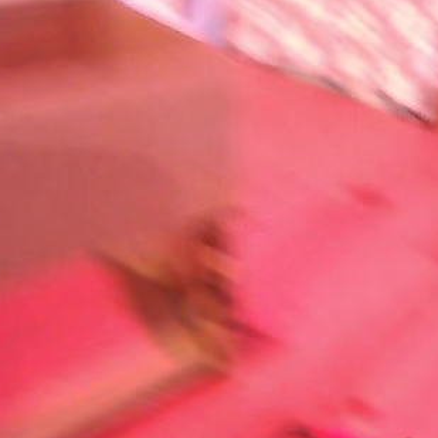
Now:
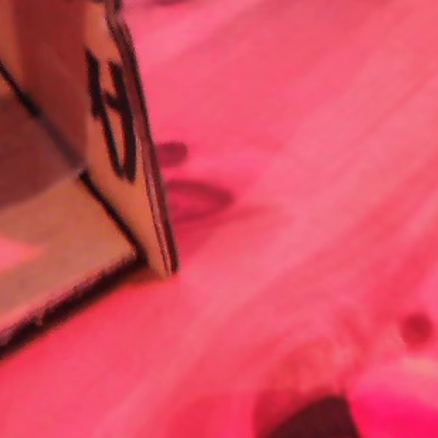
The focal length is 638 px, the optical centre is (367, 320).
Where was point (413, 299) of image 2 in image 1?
[364, 394]
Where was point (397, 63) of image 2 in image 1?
[370, 258]
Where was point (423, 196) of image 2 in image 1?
[376, 337]
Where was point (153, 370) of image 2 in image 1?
[219, 422]
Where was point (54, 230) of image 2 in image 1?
[172, 347]
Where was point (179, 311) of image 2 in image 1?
[234, 393]
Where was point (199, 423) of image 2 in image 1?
out of view
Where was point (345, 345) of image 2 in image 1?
[323, 415]
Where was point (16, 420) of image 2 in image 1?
out of view
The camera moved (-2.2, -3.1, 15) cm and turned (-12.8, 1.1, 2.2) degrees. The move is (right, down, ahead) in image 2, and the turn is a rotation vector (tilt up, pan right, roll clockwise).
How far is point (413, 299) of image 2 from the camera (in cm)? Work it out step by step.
In image 1: (364, 394)
Lens distortion: small
Corrected for the turn = (364, 394) rotated by (12.8, -1.1, -2.2) degrees = (352, 251)
Parallax in x = 352 − 413 = -61 px
Pixels from centre = 352 − 367 = -15 px
Depth = (focal length × move right − pixels from centre × move ahead) / parallax = (638 × (-2.2) − (-15) × 15) / (-61) = (-1403.6 − (-225)) / (-61) = -1178.6 / (-61) = 19.3 cm
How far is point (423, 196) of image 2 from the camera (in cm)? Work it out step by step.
In image 1: (376, 337)
Lens distortion: small
Corrected for the turn = (376, 337) rotated by (12.8, -1.1, -2.2) degrees = (362, 193)
Parallax in x = 362 − 423 = -61 px
Pixels from centre = 362 − 367 = -5 px
Depth = (focal length × move right − pixels from centre × move ahead) / parallax = (638 × (-2.2) − (-5) × 15) / (-61) = (-1403.6 − (-75)) / (-61) = -1328.6 / (-61) = 21.8 cm
